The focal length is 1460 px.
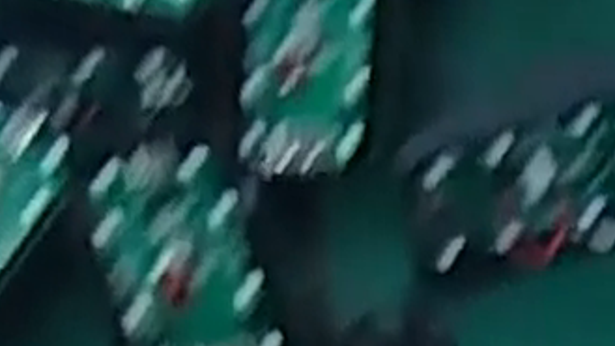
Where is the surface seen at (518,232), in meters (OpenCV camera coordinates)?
(0.052, 0.015, 0.359)

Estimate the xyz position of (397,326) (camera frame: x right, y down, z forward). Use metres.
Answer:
(0.021, 0.037, 0.348)

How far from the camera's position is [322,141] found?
37.5cm

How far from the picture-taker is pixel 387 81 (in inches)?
14.85

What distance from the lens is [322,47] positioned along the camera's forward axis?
1.254 ft

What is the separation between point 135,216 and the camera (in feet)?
1.119

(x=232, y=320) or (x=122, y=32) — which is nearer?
(x=232, y=320)

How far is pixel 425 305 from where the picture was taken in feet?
1.156

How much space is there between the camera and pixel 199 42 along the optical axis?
377mm

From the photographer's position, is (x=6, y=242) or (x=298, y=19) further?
(x=298, y=19)

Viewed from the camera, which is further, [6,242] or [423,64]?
[423,64]

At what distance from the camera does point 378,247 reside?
357mm

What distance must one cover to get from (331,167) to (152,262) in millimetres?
58

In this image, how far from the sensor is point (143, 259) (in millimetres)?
338

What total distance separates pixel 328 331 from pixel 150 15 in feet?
0.311

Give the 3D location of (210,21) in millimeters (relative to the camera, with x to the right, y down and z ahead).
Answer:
(-25, -39, 380)

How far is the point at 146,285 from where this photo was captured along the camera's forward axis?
33.3 centimetres

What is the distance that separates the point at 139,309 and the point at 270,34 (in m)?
0.095

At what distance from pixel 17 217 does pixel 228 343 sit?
2.43 inches

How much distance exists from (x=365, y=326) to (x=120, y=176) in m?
0.067

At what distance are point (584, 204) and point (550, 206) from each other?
0.014 m
